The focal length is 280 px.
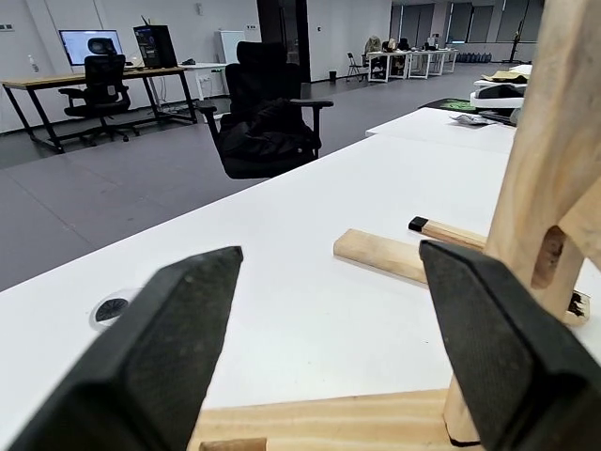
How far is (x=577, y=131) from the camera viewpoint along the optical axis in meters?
0.081

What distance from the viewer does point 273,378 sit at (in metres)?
0.215

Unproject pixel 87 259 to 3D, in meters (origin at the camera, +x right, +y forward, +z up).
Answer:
(-0.272, 0.343, -0.024)

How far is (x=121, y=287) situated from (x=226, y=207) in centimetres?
19.3

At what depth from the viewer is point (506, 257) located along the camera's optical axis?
0.350 ft

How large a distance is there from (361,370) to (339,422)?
4.6cm

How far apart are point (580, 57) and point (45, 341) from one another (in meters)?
0.386

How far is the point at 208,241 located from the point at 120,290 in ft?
0.368

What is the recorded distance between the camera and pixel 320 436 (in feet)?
0.569

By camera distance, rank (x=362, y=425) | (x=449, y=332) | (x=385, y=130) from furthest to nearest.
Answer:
(x=385, y=130) > (x=362, y=425) > (x=449, y=332)

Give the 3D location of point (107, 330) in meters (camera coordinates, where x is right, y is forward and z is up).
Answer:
(-0.040, 0.056, -0.018)

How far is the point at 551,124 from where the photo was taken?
0.083m

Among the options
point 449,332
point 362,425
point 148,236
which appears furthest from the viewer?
point 148,236

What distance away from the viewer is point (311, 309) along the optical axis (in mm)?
274

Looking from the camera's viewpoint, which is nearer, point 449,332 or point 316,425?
point 449,332

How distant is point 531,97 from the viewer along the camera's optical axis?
87mm

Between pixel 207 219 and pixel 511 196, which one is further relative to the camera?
pixel 207 219

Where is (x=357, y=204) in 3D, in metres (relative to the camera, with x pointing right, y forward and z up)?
(0.071, 0.458, 0.058)

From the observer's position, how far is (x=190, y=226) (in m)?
0.405

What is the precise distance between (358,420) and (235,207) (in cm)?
35.6

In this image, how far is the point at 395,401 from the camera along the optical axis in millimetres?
191

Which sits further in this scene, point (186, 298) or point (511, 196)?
point (511, 196)
